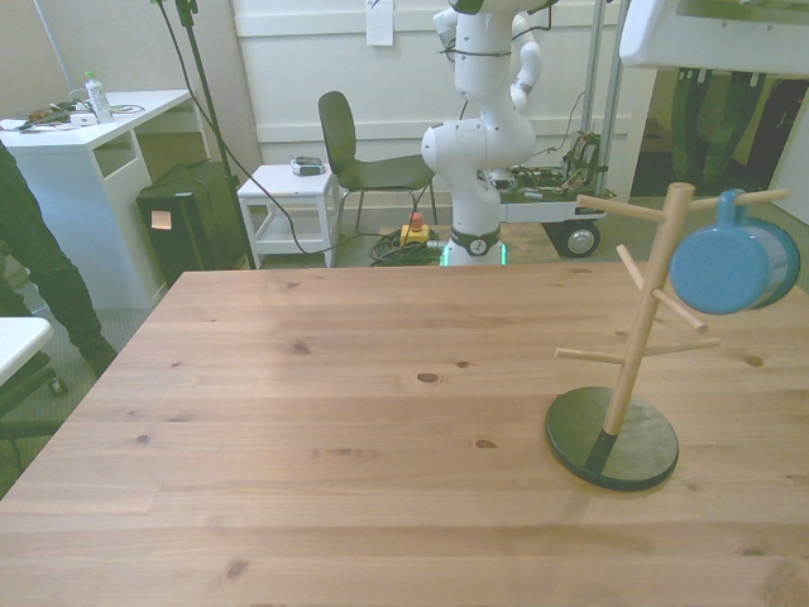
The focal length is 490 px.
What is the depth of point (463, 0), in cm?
80.0
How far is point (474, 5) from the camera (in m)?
0.810
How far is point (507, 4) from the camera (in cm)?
82.3
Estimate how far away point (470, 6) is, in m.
0.813
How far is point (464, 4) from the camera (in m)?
0.807
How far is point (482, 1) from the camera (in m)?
0.806
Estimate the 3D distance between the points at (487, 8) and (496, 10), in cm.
2.2
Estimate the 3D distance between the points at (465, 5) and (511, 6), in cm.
8.4
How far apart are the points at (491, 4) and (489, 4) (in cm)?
0.2
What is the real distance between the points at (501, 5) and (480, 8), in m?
0.035
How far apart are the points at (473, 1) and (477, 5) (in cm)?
1.2
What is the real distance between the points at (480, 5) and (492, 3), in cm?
1.9
